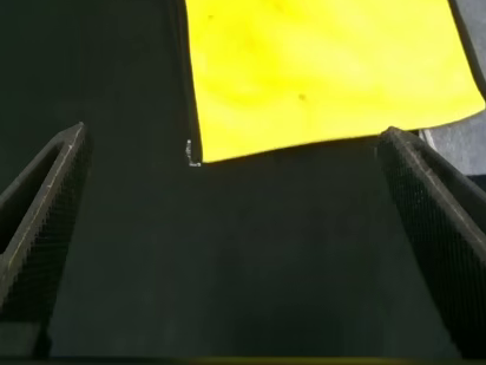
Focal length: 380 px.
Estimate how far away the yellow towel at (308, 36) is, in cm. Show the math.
True size ≈ 28.5 cm
Opposite edges: (190, 51), (452, 18)
Apparent size = √((452 − 190)² + (51 − 18)²) = 264 px
Distance from the camera = focal length × true size ÷ apparent size = 380 × 28.5 ÷ 264 = 41.0 cm
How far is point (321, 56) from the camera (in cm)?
39.1
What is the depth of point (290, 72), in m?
0.384
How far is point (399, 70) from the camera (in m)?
0.393
